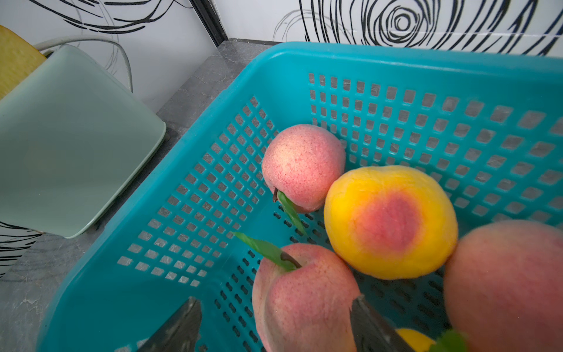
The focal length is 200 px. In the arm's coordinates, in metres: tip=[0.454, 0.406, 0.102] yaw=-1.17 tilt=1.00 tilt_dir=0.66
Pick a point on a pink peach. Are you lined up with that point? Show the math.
Pink peach: at (304, 301)
Where the gripper would land if lowered vertically: (289, 287)
Gap right in the image ≈ 0.008 m
Gap up in the image ≈ -0.007 m
Image right, in the arm's axes = (cos(yaw), sin(yaw)) = (cos(-1.17), sin(-1.17)) = (0.390, -0.921)
Image up, in the arm's axes = (-sin(yaw), cos(yaw)) = (0.921, 0.390)
Move = gap right × image right + gap up × image up = 0.008 × (0.390, -0.921) + (-0.007) × (0.921, 0.390) = (-0.003, -0.010) m
Target = tip + move = (0.454, 0.406) + (-0.003, -0.010) = (0.451, 0.396) m
Length of the move = √((-0.003)² + (-0.010)²) = 0.010 m
Lined up (within 0.02 m)? 0.010 < 0.02, so yes
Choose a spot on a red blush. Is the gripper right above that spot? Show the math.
Red blush: at (390, 222)
Where the gripper would land if lowered vertically: (289, 287)
Gap right in the image ≈ 0.058 m
Gap up in the image ≈ 0.030 m
Image right, in the arm's axes = (cos(yaw), sin(yaw)) = (cos(-1.17), sin(-1.17)) = (0.390, -0.921)
Image up, in the arm's axes = (-sin(yaw), cos(yaw)) = (0.921, 0.390)
Move = gap right × image right + gap up × image up = 0.058 × (0.390, -0.921) + 0.030 × (0.921, 0.390) = (0.050, -0.042) m
Target = tip + move = (0.454, 0.406) + (0.050, -0.042) = (0.504, 0.364) m
Length of the move = √(0.050² + (-0.042)²) = 0.065 m
Lined up (within 0.02 m)? 0.065 ≥ 0.02, so no
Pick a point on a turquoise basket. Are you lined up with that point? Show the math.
Turquoise basket: at (396, 55)
Where the gripper would land if lowered vertically: (289, 287)
Gap right in the image ≈ 0.080 m
Gap up in the image ≈ 0.116 m
Image right, in the arm's axes = (cos(yaw), sin(yaw)) = (cos(-1.17), sin(-1.17)) = (0.390, -0.921)
Image up, in the arm's axes = (-sin(yaw), cos(yaw)) = (0.921, 0.390)
Move = gap right × image right + gap up × image up = 0.080 × (0.390, -0.921) + 0.116 × (0.921, 0.390) = (0.138, -0.028) m
Target = tip + move = (0.454, 0.406) + (0.138, -0.028) = (0.592, 0.378) m
Length of the move = √(0.138² + (-0.028)²) = 0.141 m
Lined up (within 0.02 m)? 0.141 ≥ 0.02, so no
